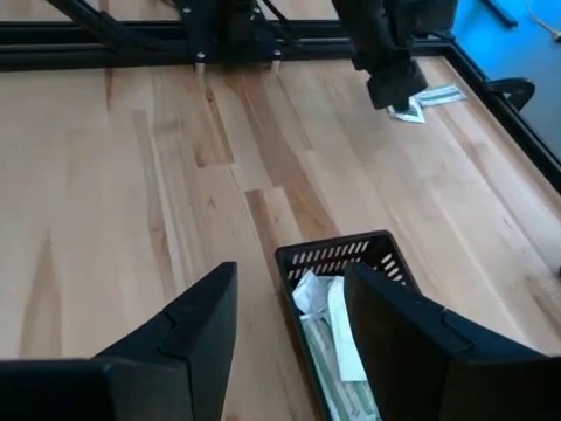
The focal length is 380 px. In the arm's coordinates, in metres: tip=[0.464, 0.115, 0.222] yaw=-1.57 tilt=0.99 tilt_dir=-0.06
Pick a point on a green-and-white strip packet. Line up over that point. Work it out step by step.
Green-and-white strip packet: at (348, 395)
Spot straight below the gripper: (247, 407)
Error right in the image ≈ 0.078 m
Error up in the image ≈ 0.007 m
Image right, in the arm's axes = (cos(yaw), sin(yaw)) = (cos(-1.57), sin(-1.57)) = (0.001, -1.000)
Image up, in the arm's axes = (-sin(yaw), cos(yaw)) = (1.000, 0.001)
Move = error right × image right + error up × image up = 0.078 × (0.001, -1.000) + 0.007 × (1.000, 0.001) = (0.007, -0.078) m
Target = tip + move = (0.464, 0.115) + (0.007, -0.078) = (0.471, 0.037) m
Length of the move = √(0.007² + (-0.078)²) = 0.078 m
Lined up to begin with (within 0.02 m)? 0.078 ≥ 0.02, so no
